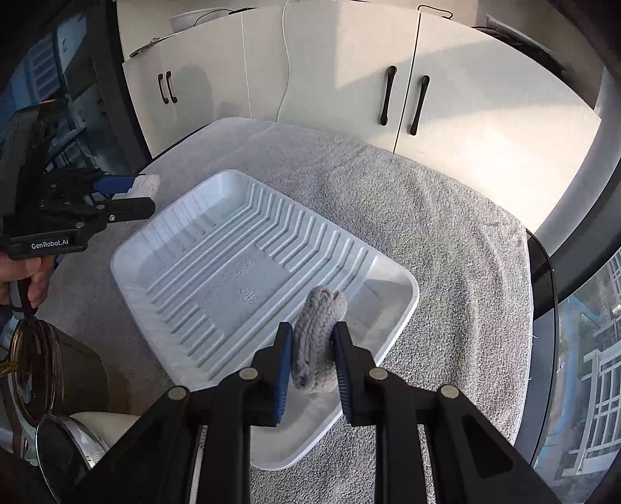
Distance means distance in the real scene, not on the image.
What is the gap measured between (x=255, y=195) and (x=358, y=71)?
1.095 feet

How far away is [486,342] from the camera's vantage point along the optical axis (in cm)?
18.7

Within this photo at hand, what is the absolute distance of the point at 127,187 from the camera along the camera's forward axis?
171 mm

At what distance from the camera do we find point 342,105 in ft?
1.34

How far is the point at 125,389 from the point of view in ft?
0.51

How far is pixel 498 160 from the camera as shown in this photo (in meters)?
0.31

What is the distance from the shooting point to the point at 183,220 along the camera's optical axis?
0.26m

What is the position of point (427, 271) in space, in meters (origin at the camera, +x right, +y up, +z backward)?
(0.124, -0.002, -0.232)

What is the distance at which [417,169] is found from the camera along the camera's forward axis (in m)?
0.34

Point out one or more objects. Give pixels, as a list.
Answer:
- dark glass tumbler (50, 372)
- chrome lid (73, 454)

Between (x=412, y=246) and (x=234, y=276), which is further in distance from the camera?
(x=412, y=246)

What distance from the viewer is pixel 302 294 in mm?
216

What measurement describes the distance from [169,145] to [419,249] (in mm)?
1041

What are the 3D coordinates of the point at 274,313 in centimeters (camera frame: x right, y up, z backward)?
(-3.2, -3.9, -20.6)

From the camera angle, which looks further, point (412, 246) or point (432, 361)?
point (412, 246)

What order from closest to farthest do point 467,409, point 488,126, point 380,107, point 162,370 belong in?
point 467,409 < point 162,370 < point 488,126 < point 380,107

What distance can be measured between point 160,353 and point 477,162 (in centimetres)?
55.7

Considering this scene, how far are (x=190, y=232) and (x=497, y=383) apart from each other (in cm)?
38.0
